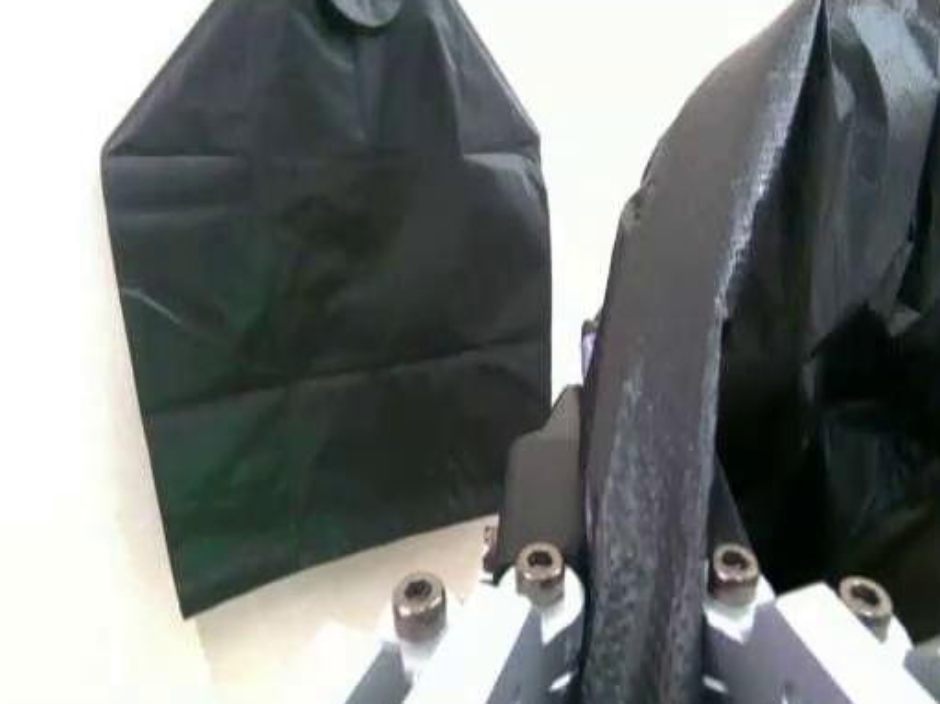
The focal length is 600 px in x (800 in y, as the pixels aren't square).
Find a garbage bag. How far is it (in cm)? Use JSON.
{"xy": [324, 182], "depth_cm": 40.0}
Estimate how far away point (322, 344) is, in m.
0.430
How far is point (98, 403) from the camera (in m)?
0.390
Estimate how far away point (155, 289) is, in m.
0.369
